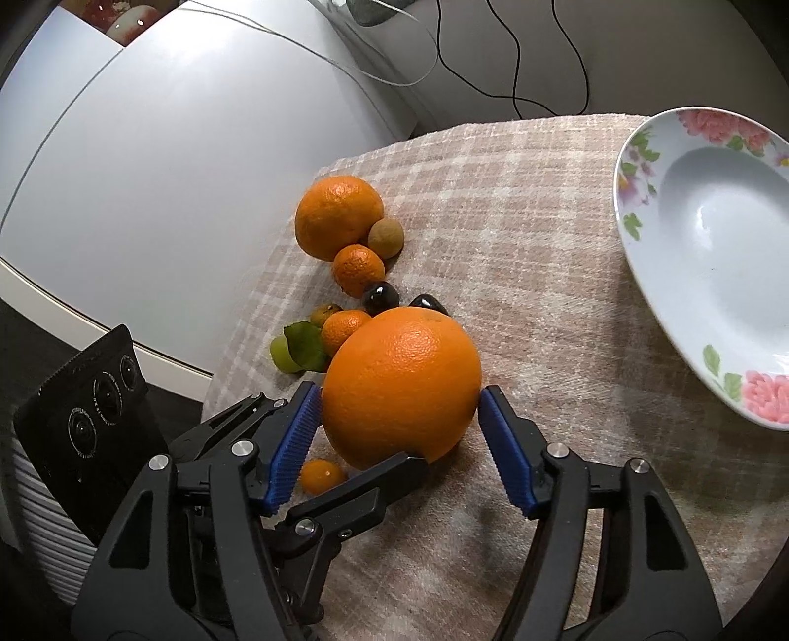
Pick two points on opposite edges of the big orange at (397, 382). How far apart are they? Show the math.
True span ≈ 6.4 cm
Opposite edges: (322, 390), (481, 374)
Span in pixels = sqrt((481 - 322)^2 + (390 - 374)^2) = 160 px
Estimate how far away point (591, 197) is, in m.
0.145
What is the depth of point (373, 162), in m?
0.313
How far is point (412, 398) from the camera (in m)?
0.101
